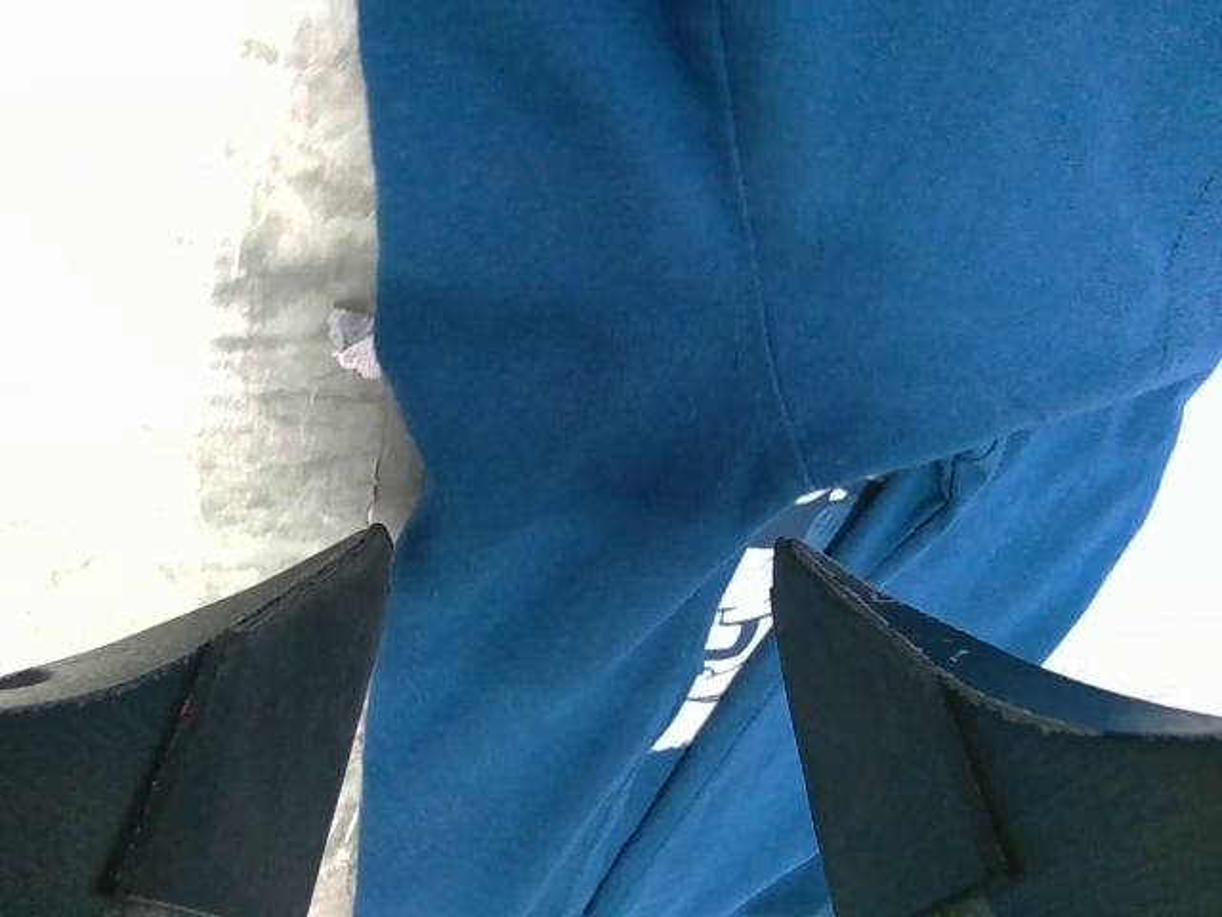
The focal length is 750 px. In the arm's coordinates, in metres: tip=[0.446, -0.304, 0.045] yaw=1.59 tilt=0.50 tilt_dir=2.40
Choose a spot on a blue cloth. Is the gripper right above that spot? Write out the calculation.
Blue cloth: at (728, 258)
Going straight down, the gripper lands at: (567, 531)
Offset right in the picture: about 0.031 m
Offset up in the picture: about 0.055 m
Picture right, in the arm's axes = (cos(yaw), sin(yaw)) = (cos(1.59), sin(1.59)) = (-0.019, 1.000)
Picture up, in the arm's axes = (-sin(yaw), cos(yaw)) = (-1.000, -0.019)
Move = offset right * picture right + offset up * picture up = 0.031 * (-0.019, 1.000) + 0.055 * (-1.000, -0.019) = (-0.056, 0.030) m
Target = tip + move = (0.446, -0.304) + (-0.056, 0.030) = (0.390, -0.274) m
Length of the move = sqrt((-0.056)^2 + 0.030^2) = 0.064 m
Lined up (within 0.02 m)? 0.064 >= 0.02, so no
